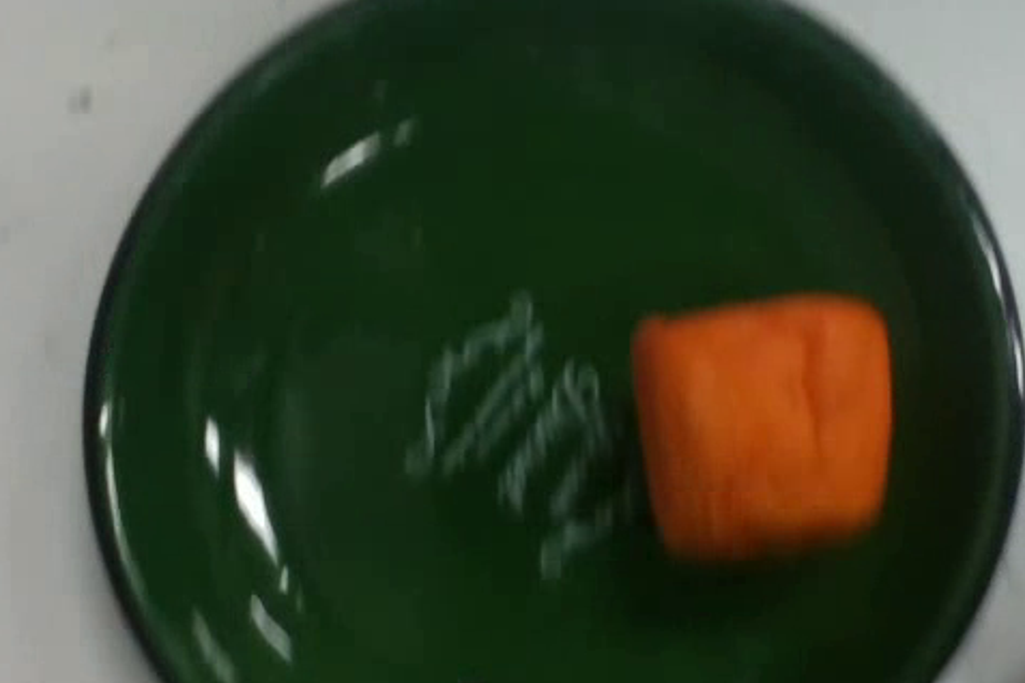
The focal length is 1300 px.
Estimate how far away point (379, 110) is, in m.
0.34
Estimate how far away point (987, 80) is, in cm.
34.9
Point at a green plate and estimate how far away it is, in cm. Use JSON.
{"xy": [368, 492], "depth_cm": 34.1}
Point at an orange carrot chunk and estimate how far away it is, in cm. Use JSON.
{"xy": [763, 396], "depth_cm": 28.0}
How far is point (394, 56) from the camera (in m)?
0.34
